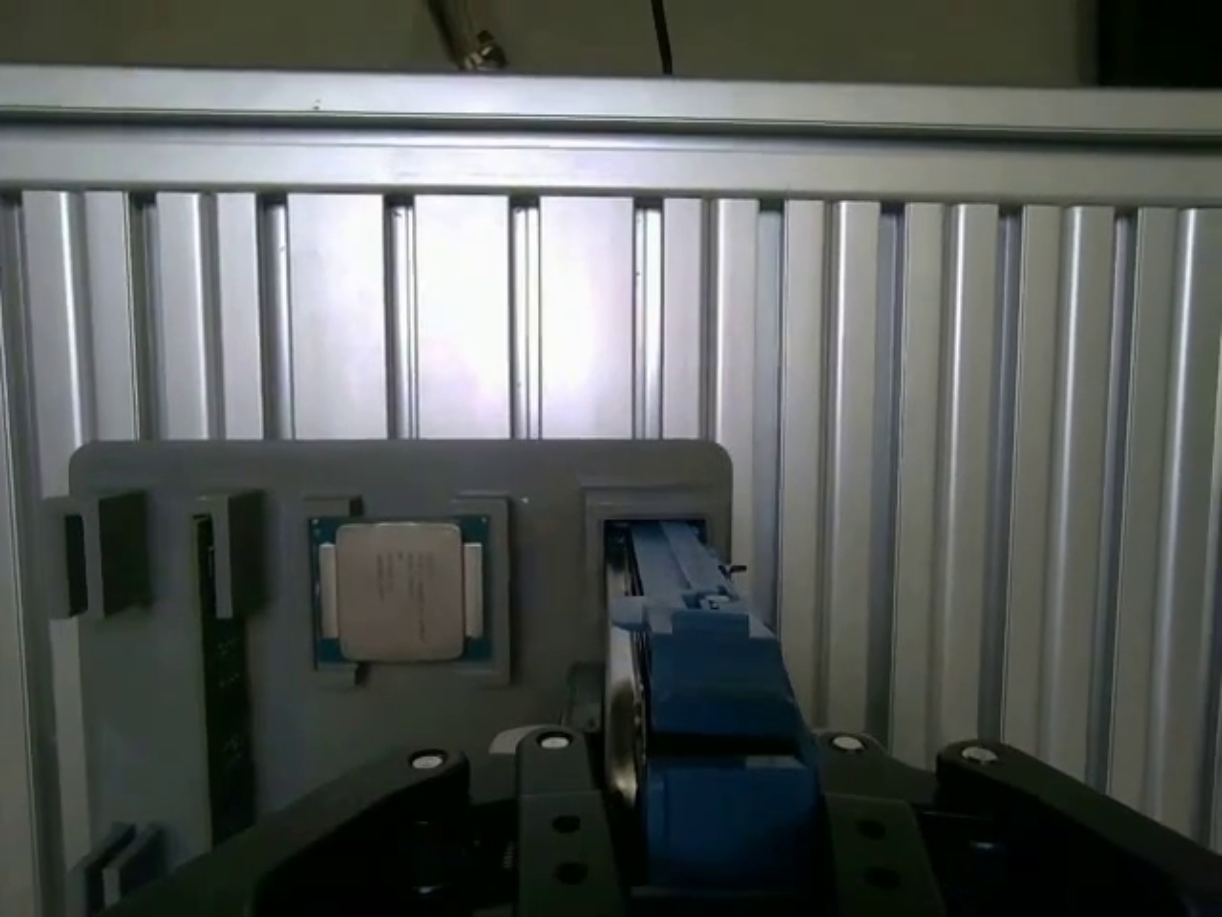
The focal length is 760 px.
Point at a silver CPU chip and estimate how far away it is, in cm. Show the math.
Pixel: (396, 568)
Edges: (400, 522), (400, 661)
Apparent size = 661 - 522 = 139 px
Real size ≈ 4.3 cm
Depth = focal length · real size / apparent size = 760 · 4.3 / 139 = 23.5 cm
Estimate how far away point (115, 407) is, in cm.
23.7
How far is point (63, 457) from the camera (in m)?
0.237
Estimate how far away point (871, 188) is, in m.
0.244
